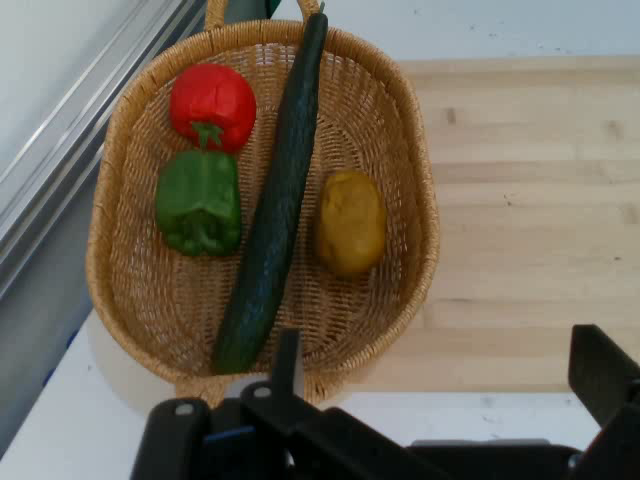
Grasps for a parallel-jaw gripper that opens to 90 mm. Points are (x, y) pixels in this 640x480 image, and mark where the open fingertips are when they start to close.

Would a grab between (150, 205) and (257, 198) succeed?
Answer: Yes

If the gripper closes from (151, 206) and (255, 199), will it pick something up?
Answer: Yes

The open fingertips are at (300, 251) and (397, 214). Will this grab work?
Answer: Yes

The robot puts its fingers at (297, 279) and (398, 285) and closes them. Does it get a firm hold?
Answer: No

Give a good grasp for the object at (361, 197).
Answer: [[301, 230], [398, 232]]

